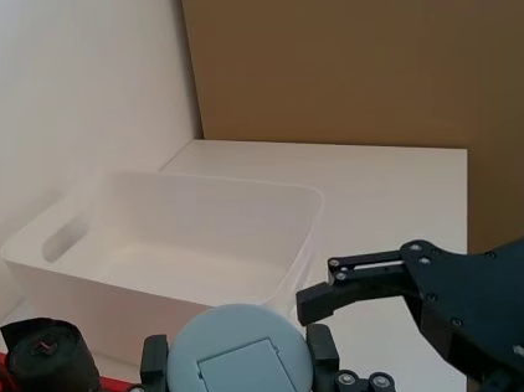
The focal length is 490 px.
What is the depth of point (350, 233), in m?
0.623
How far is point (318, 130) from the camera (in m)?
0.855
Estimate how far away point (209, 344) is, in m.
0.172
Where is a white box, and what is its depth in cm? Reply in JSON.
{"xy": [129, 261], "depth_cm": 63.0}
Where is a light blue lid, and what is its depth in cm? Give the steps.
Pixel: (239, 370)
Opposite edges: (168, 382), (310, 372)
Size in the image = √((310 − 168)² + (382 − 372)²) = 142 px
Physical size ≈ 4.8 cm
Depth = focal length × physical size ÷ size in the image = 490 × 4.8 ÷ 142 = 16.6 cm
